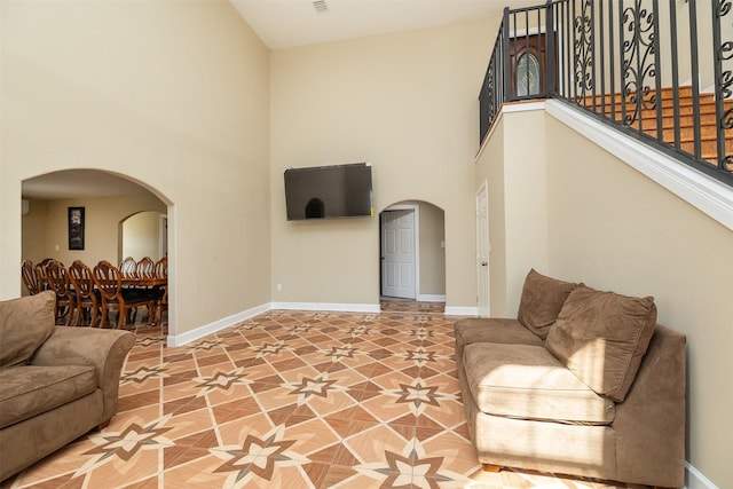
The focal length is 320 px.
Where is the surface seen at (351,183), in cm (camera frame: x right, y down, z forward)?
(-26, -103, 546)

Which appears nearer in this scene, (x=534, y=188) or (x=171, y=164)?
(x=534, y=188)

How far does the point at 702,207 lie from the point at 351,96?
5.40m

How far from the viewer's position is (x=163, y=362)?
3.21 metres

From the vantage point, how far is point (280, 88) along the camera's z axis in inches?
239

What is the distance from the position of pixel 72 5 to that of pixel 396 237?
5.93 metres

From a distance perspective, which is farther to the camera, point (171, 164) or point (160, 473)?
point (171, 164)

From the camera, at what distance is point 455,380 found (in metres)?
2.68

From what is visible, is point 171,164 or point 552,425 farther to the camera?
point 171,164

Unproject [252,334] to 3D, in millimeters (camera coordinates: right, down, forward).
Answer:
(-1495, 1187, 4215)

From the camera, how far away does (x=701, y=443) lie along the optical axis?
1.38 metres

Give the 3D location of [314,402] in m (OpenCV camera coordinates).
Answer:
(-0.38, 1.15, 2.35)

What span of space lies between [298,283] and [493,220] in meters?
3.63

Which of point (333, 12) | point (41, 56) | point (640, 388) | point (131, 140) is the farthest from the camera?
point (333, 12)

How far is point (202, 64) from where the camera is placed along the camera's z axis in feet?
13.8

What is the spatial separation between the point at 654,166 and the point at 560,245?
1321mm

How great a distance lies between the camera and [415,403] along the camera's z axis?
2.30 meters

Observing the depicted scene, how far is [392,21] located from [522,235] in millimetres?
4431

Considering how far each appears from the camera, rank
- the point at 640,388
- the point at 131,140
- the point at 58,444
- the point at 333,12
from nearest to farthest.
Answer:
1. the point at 640,388
2. the point at 58,444
3. the point at 131,140
4. the point at 333,12

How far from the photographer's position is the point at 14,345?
1.81m

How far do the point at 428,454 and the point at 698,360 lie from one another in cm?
132

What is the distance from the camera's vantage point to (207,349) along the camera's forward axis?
3.60 metres

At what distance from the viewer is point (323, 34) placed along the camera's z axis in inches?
225
